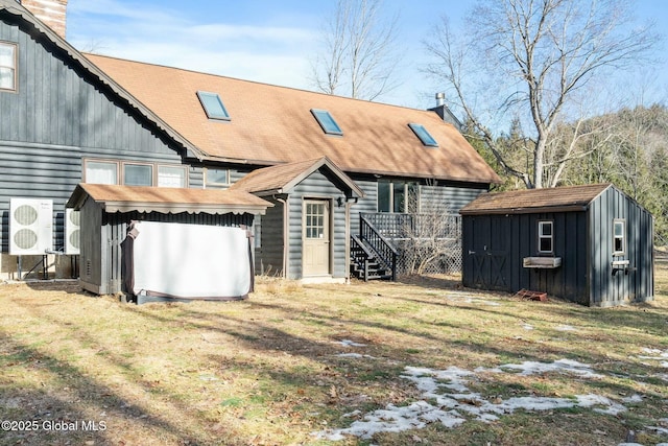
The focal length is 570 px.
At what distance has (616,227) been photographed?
1417cm

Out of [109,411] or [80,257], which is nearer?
[109,411]

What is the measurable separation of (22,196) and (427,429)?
13424 mm

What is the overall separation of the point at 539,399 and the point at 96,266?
30.6 ft

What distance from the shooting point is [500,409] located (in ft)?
18.1

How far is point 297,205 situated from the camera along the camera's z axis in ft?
53.0

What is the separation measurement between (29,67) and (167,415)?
1275 cm

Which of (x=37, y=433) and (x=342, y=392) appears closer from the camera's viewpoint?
(x=37, y=433)

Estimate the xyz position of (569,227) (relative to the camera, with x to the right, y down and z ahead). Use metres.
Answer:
(5.69, 0.10, 13.78)

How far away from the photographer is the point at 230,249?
1203cm

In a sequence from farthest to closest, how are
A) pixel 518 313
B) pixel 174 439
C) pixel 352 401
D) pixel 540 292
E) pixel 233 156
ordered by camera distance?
pixel 233 156, pixel 540 292, pixel 518 313, pixel 352 401, pixel 174 439

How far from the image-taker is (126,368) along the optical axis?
6699mm

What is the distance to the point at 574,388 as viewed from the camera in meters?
6.37

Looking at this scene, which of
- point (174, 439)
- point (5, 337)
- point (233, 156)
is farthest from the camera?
point (233, 156)

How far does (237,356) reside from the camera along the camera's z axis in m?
7.41

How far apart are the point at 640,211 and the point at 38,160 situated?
15788 millimetres

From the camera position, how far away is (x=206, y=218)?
13055 millimetres

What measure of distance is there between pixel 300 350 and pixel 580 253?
28.1 feet

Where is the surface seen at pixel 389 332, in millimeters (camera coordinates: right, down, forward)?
(913, 1793, 9320)

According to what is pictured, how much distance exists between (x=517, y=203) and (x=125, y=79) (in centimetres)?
1348

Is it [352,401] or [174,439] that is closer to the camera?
[174,439]

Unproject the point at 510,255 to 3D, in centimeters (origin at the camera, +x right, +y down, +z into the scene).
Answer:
(473, 87, 1523)

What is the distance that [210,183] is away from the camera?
58.6 ft
